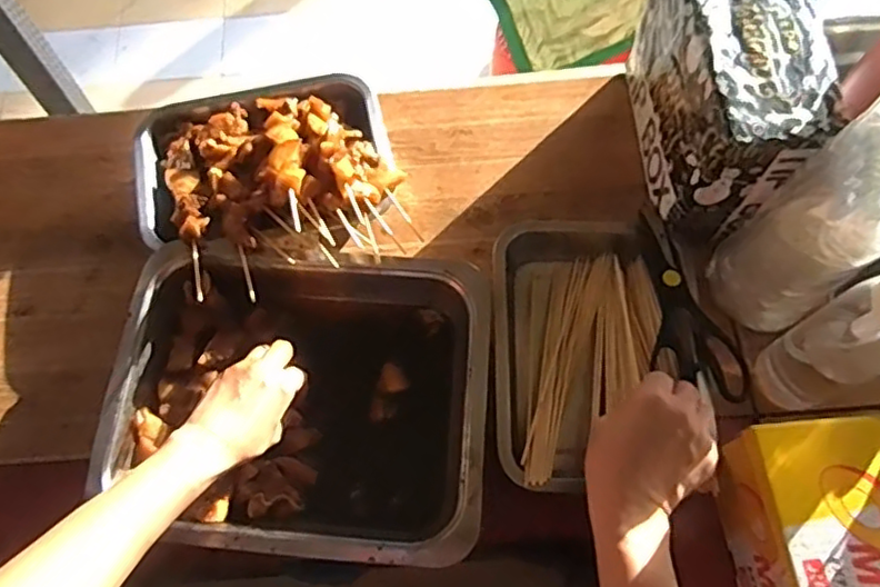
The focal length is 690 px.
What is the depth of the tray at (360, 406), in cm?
64.7
